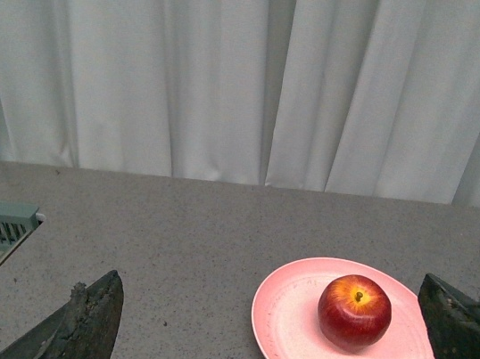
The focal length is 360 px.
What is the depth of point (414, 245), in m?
0.613
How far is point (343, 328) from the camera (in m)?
0.381
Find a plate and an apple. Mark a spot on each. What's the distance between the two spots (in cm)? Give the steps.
Plate: pixel (307, 357), depth ≈ 40.2 cm
Apple: pixel (353, 310), depth ≈ 38.2 cm
Offset in the image plane ≈ 7.5 cm
Depth offset = 40.2 - 38.2 = 2.0 cm
Total distance = sqrt(offset in the image plane^2 + depth offset^2) = sqrt(7.5^2 + 2.0^2) = 7.8 cm
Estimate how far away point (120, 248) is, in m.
0.558
